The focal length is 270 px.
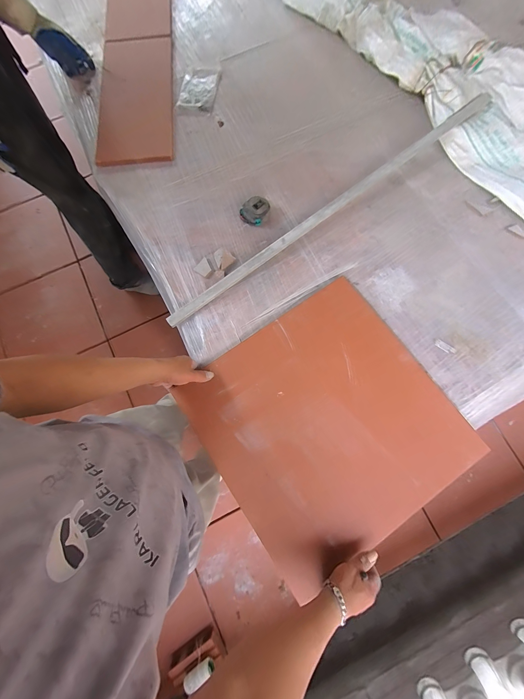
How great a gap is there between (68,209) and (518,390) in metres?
1.466

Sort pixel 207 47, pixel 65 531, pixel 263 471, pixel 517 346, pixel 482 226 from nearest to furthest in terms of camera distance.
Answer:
1. pixel 65 531
2. pixel 263 471
3. pixel 517 346
4. pixel 482 226
5. pixel 207 47

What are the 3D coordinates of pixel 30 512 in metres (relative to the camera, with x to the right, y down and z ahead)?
(-0.165, 0.116, 0.190)

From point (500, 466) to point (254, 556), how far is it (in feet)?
3.927

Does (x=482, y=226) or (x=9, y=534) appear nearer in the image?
(x=9, y=534)

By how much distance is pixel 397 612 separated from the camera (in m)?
1.112

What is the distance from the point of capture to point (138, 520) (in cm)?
27.9

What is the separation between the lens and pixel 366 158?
0.758 m

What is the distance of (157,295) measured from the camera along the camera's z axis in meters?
1.431

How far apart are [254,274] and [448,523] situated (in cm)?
141.0

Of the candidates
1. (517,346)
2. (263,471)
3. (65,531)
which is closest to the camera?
(65,531)

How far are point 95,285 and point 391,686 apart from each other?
2.152 meters

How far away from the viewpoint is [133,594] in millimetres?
224

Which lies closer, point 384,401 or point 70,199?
point 384,401

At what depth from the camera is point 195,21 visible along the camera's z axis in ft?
2.828

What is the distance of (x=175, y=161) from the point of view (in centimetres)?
77.4

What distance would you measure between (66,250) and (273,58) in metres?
1.356

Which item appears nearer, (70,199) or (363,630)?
(70,199)

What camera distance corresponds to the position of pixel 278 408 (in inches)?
23.40

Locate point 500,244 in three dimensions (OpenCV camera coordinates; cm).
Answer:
(61.4, -27.1, 68.7)

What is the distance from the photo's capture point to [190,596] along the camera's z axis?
1.130 m

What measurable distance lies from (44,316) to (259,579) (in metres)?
1.688

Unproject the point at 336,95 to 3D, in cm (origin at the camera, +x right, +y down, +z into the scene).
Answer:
(22.3, -76.3, 80.2)
